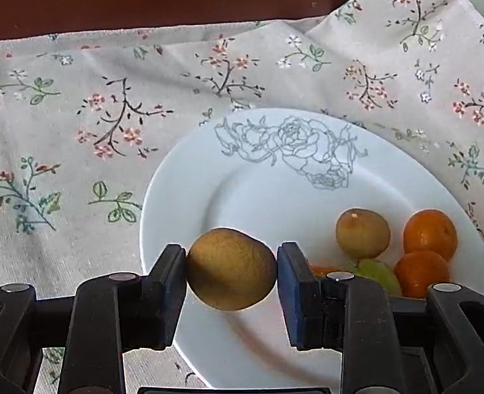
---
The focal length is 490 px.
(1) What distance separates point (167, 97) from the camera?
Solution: ~0.281 m.
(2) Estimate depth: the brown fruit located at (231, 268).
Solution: ~0.143 m.
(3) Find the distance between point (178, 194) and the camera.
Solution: ~0.236 m.
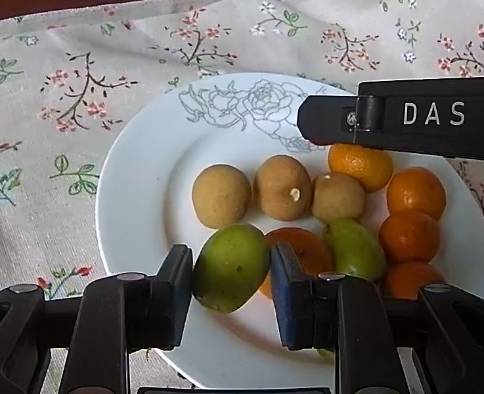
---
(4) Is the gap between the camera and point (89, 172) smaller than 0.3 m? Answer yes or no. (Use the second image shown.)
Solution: Yes.
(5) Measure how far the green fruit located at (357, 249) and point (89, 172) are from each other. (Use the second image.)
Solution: ~0.129 m.
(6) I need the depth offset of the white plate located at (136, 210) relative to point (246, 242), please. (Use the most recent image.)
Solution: ~0.062 m.
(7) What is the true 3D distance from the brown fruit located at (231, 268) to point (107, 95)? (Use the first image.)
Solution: ~0.165 m.
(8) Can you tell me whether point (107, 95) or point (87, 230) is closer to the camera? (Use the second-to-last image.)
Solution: Point (87, 230).
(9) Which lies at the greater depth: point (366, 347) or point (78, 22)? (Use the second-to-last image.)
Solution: Point (78, 22).
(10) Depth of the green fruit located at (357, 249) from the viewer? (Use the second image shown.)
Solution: ~0.203 m.
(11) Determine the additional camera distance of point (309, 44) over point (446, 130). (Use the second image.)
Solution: ~0.227 m.
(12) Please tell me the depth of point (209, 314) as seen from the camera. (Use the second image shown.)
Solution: ~0.191 m.
